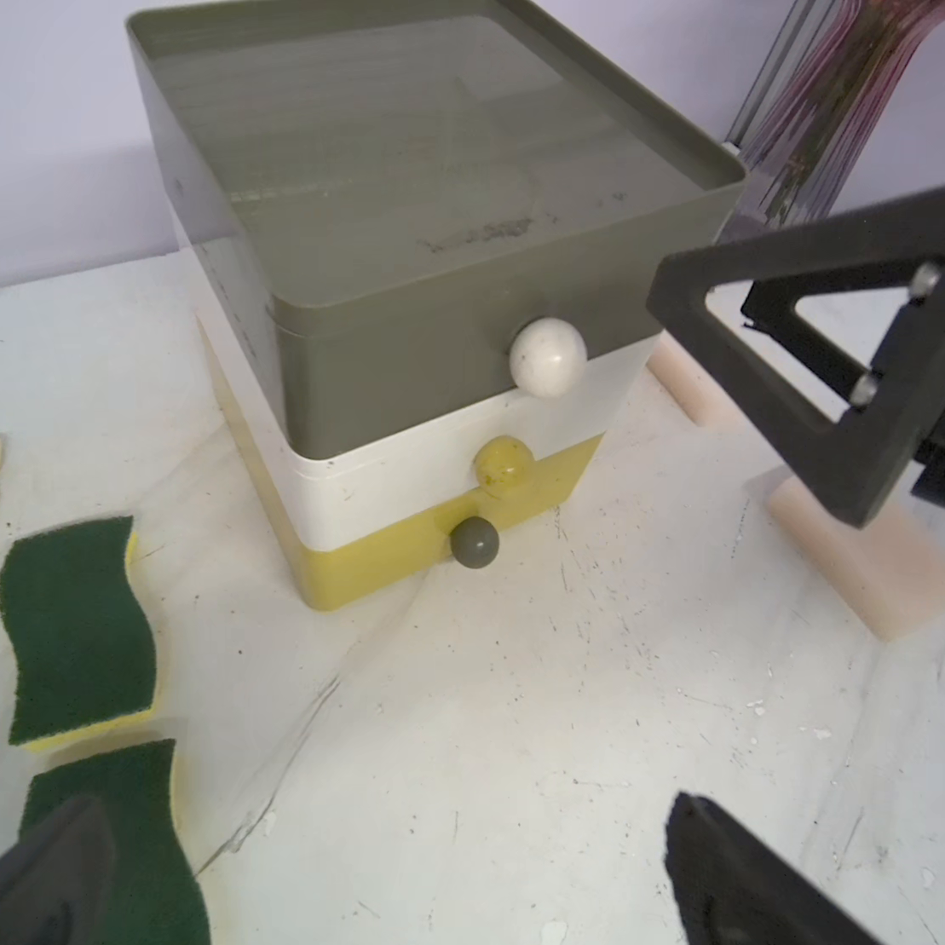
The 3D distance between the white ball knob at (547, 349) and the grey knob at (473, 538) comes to 0.137 metres.
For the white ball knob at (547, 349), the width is 0.029 metres.
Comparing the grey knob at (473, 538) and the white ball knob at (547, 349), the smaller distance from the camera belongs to the white ball knob.
